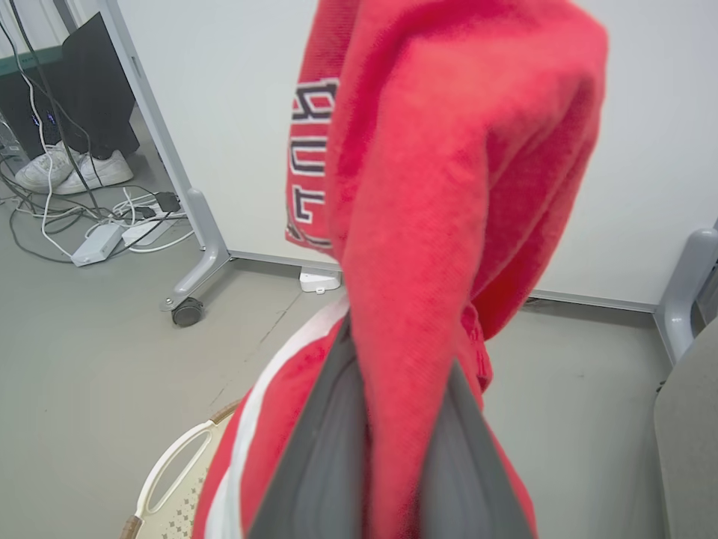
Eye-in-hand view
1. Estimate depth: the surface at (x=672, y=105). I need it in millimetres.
Estimated at 412 millimetres.
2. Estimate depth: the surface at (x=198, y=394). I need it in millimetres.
Estimated at 685 millimetres.
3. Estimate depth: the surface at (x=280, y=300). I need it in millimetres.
Estimated at 862 millimetres.
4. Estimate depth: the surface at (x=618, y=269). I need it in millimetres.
Estimated at 573 millimetres.
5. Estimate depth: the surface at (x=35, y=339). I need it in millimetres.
Estimated at 873 millimetres.
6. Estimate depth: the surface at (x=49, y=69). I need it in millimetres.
Estimated at 1272 millimetres.
